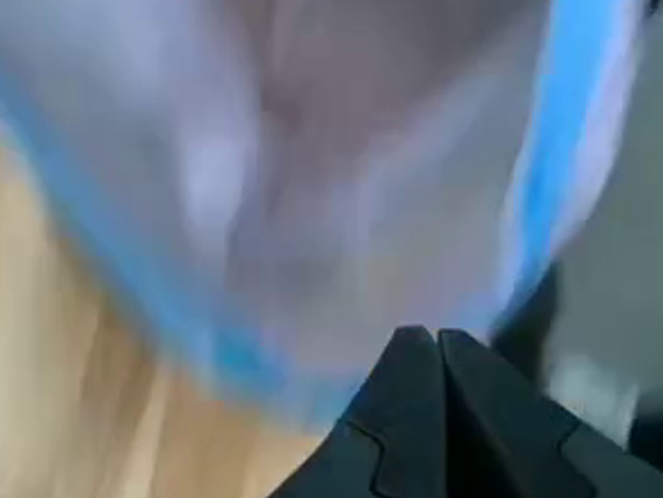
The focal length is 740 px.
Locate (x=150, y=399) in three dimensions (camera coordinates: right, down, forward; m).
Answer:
(-0.094, 0.078, 0.391)

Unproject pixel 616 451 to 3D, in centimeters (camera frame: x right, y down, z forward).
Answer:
(2.6, 1.9, 6.6)

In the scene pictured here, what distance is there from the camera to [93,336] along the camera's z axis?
39.7cm

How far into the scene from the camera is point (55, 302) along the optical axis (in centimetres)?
40.0

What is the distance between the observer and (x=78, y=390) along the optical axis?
38.5 cm

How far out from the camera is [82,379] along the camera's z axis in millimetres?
387

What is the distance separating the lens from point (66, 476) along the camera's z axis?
0.368m

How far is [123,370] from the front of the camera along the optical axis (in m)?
0.395

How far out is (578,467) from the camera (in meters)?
0.063

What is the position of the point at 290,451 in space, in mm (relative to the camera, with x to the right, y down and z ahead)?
(-21, 109, 399)

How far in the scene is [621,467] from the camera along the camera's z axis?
63 mm

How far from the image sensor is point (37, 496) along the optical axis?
0.361 metres
